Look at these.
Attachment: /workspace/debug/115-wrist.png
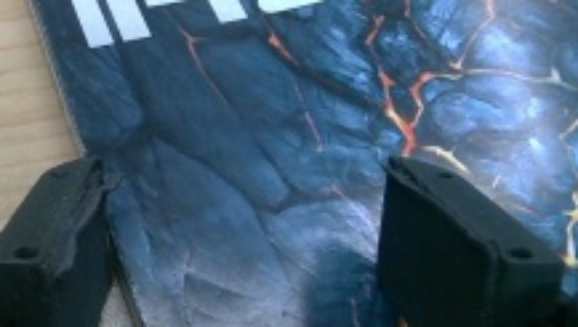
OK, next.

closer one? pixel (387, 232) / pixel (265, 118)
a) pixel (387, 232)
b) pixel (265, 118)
a)
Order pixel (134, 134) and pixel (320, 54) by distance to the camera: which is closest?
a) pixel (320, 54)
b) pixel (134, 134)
b)
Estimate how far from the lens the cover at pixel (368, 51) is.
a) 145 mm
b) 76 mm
a)
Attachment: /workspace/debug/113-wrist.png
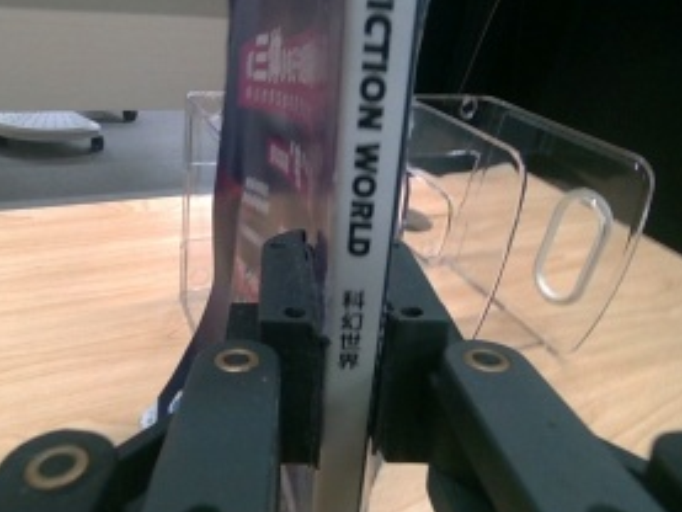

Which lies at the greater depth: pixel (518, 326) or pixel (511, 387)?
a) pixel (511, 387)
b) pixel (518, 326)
b)
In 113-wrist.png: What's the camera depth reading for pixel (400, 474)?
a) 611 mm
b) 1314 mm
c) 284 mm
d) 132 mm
c)
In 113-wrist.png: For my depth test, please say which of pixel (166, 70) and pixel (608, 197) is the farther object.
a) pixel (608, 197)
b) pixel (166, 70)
b)
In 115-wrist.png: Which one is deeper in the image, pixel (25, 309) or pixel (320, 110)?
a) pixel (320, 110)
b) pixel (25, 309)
a)
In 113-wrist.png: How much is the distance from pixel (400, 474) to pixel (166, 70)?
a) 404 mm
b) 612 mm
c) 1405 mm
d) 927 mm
c)
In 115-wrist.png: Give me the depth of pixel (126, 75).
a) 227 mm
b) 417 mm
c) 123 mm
c)
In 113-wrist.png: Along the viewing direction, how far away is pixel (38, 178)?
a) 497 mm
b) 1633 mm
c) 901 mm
b)
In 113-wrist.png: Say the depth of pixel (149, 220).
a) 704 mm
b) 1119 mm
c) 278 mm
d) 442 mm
d)
